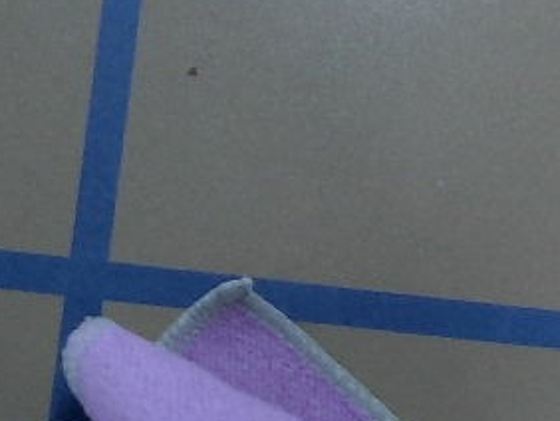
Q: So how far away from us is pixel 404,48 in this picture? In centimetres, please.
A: 24.6
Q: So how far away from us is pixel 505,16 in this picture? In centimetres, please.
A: 24.9
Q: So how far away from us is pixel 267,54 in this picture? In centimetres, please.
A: 24.3
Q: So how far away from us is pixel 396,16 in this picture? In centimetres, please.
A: 24.6
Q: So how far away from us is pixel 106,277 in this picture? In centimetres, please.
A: 23.3
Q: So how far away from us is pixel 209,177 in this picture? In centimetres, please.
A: 23.8
